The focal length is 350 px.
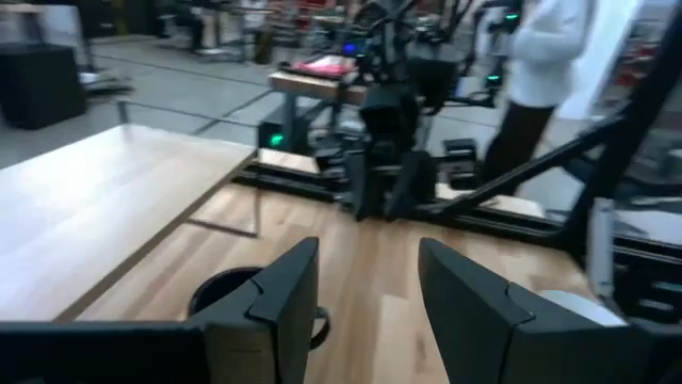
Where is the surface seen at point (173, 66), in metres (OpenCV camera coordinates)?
(-2.252, -1.698, 4.532)

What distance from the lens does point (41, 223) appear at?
0.277 metres

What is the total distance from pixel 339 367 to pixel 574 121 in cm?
408.4

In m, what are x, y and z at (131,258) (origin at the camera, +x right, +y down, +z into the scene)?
(-0.162, 0.049, 0.262)

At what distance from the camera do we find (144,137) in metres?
0.454

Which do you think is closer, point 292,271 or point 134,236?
point 292,271

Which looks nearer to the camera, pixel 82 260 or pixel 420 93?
pixel 82 260

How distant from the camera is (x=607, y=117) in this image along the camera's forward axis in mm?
506

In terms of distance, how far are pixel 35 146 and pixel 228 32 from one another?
328.5 centimetres

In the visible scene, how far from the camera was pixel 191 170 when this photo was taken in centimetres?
39.0

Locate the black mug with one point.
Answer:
(229, 290)

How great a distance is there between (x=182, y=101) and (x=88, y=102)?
2.872 ft

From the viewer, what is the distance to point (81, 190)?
12.83 inches

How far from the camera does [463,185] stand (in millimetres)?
377

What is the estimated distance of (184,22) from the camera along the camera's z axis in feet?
16.574

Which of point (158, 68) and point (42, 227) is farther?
point (158, 68)

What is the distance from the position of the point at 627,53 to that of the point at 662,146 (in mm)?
1658

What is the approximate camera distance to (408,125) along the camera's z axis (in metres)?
0.416
